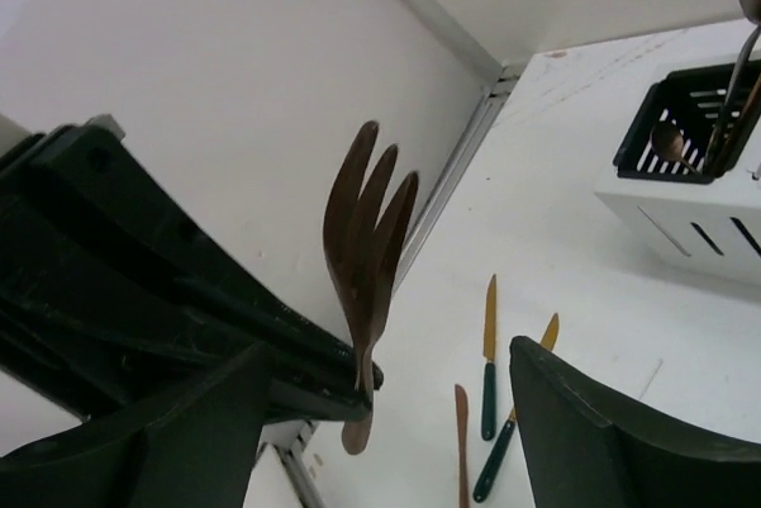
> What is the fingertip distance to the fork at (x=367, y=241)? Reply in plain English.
That's about 5.8 cm.
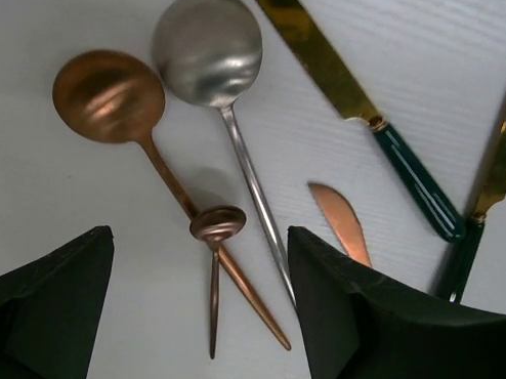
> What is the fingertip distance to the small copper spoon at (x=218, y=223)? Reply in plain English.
That's about 5.3 cm.
